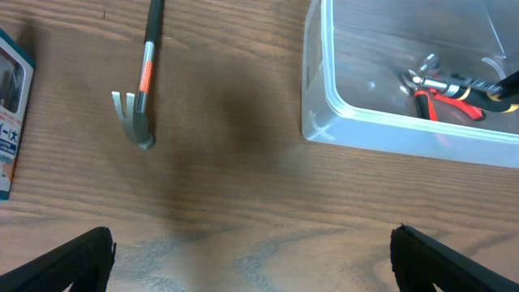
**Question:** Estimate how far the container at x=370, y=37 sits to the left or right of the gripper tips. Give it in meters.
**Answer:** 0.139 m to the right

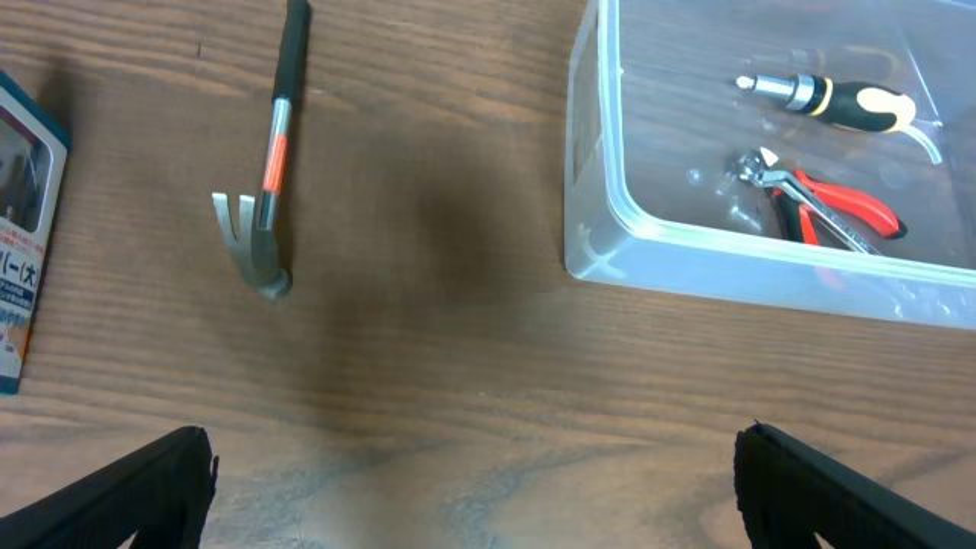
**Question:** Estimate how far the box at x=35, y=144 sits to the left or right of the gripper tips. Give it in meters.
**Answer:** 0.215 m to the left

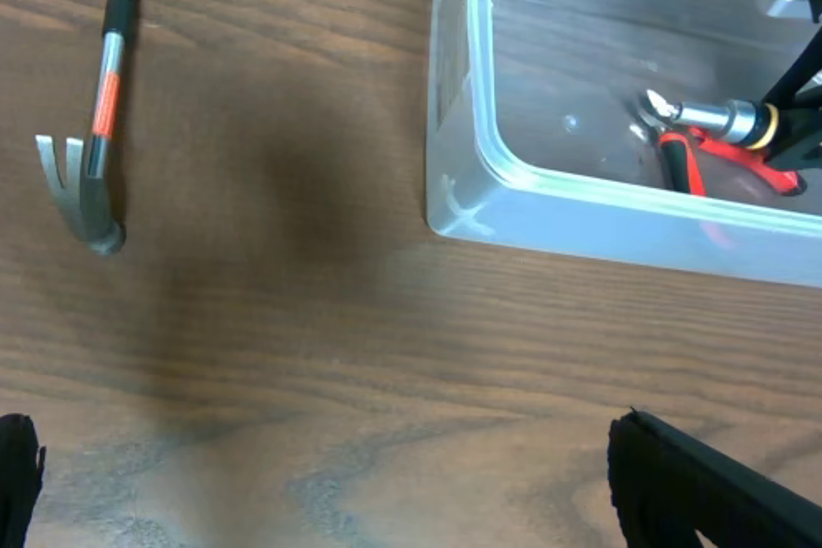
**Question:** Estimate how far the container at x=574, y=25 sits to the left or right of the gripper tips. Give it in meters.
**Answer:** 0.144 m to the right

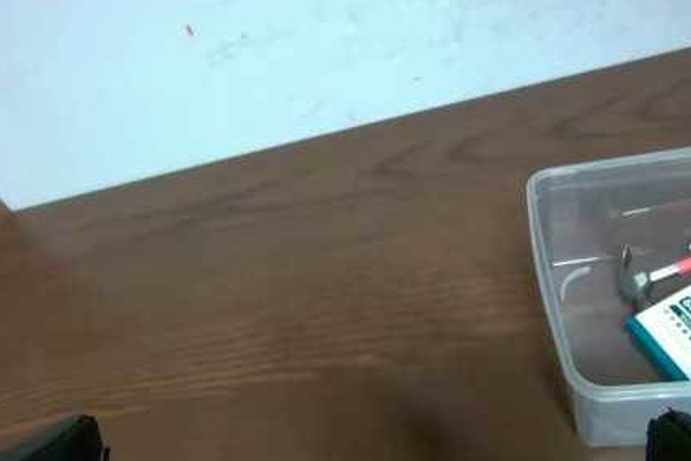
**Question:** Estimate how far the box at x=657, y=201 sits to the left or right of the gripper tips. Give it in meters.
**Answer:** 0.206 m to the right

